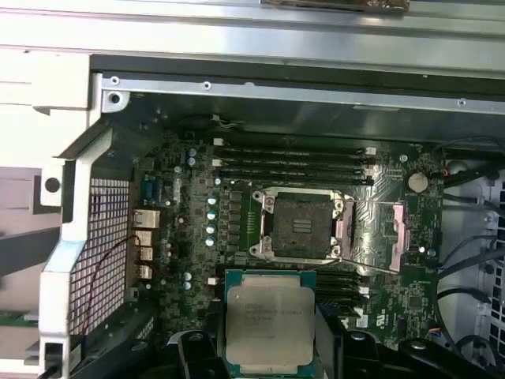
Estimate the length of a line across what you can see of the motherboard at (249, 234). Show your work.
Physical span: about 30.6 cm
Edge pixels: (135, 227), (439, 246)
Apparent span = sqrt((439 - 135)^2 + (246 - 227)^2) = 305 px
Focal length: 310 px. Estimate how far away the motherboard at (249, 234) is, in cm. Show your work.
Distance = focal length * physical span / apparent span = 310 * 30.6 / 305 = 31.1 cm
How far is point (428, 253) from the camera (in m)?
0.320
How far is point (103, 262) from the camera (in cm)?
23.6
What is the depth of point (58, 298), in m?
0.169
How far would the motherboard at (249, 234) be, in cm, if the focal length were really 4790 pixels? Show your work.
Distance = focal length * physical span / apparent span = 4790 * 30.6 / 305 = 480.6 cm
